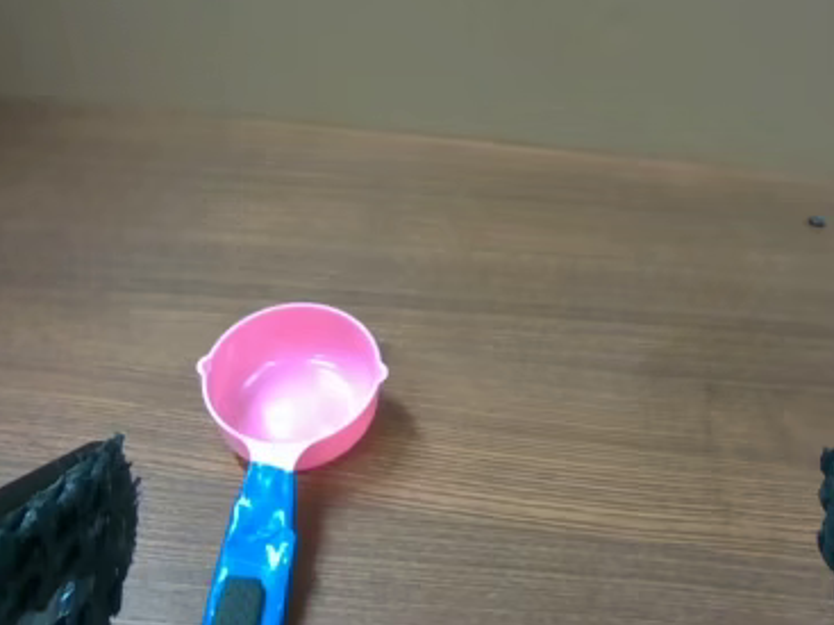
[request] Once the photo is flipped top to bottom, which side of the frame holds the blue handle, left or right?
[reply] left
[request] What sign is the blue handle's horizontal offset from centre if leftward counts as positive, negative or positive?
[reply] positive
